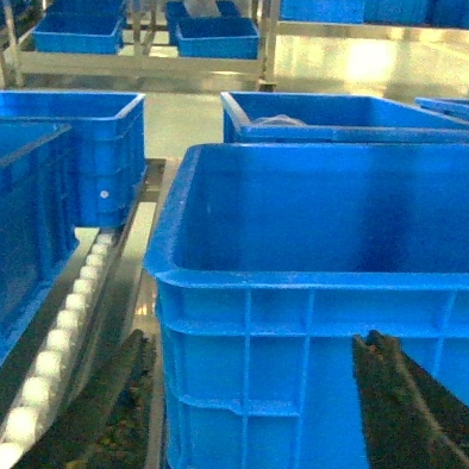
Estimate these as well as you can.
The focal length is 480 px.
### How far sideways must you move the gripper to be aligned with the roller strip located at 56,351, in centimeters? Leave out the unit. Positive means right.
-15.5

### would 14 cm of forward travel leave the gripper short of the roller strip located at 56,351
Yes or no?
Yes.

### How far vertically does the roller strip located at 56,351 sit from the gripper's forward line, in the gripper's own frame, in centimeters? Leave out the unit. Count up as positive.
-24.4

